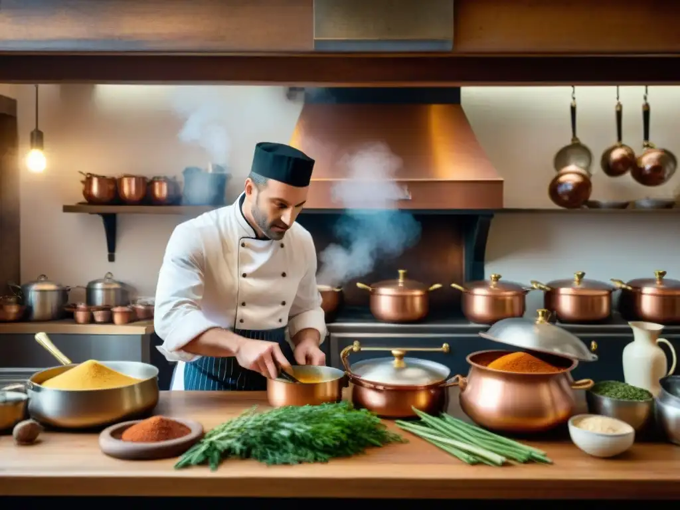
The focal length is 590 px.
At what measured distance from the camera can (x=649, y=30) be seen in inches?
84.4

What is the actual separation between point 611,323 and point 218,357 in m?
2.62

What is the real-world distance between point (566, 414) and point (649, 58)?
5.26 ft

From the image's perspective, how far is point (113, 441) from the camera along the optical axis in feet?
4.91

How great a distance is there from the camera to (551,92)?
14.1ft

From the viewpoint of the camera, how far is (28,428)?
61.0 inches

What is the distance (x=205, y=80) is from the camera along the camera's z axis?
2.42 metres

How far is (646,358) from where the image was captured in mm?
1930

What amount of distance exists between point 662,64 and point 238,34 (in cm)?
170

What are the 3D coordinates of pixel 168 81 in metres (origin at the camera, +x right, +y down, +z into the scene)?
(-0.70, -0.71, 2.42)

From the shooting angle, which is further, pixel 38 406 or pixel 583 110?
pixel 583 110

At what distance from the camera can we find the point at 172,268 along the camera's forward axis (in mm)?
2107

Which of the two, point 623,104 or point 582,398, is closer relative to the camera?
point 582,398

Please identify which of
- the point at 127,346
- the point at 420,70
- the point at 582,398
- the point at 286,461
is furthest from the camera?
the point at 127,346

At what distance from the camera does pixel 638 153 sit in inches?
170

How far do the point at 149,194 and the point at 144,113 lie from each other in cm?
69

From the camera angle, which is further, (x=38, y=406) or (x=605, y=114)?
(x=605, y=114)

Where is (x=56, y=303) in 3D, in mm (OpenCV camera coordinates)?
(-1848, 314, 3873)

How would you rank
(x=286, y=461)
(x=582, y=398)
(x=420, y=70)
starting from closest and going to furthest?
1. (x=286, y=461)
2. (x=582, y=398)
3. (x=420, y=70)

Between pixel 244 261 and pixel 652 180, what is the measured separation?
312cm

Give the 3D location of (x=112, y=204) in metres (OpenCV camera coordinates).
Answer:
(-1.56, -0.34, 4.06)

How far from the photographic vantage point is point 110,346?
12.1ft

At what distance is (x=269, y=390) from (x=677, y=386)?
119 centimetres
